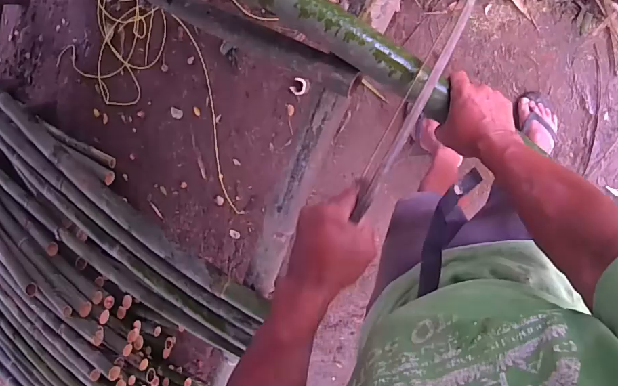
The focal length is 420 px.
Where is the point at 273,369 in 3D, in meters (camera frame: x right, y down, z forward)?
(-0.040, 0.162, 0.363)

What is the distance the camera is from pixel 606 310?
0.232 meters

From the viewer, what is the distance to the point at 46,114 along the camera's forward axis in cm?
183.6

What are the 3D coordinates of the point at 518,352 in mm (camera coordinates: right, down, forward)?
(134, 112, 242)

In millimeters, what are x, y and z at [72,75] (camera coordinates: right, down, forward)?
(-1172, -509, 1718)

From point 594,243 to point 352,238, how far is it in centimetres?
21.7

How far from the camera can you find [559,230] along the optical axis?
32.0 cm

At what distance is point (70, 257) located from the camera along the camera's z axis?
1288mm

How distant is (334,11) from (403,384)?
42.0 centimetres

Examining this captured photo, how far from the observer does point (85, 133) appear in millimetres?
1752

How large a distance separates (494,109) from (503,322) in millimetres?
284

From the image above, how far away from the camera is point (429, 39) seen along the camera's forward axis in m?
1.070

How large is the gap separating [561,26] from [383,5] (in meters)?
0.714

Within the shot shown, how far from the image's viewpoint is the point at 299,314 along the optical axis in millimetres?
370

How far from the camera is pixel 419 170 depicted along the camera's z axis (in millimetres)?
1199

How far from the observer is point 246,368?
36.1 centimetres
